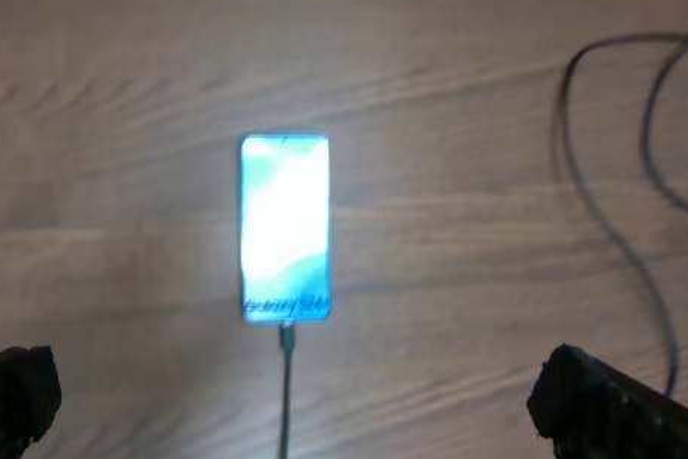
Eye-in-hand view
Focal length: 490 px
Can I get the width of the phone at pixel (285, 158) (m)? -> roughly 0.075 meters
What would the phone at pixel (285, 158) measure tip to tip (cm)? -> roughly 16.0 centimeters
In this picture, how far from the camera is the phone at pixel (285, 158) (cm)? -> roughly 41.9 centimeters
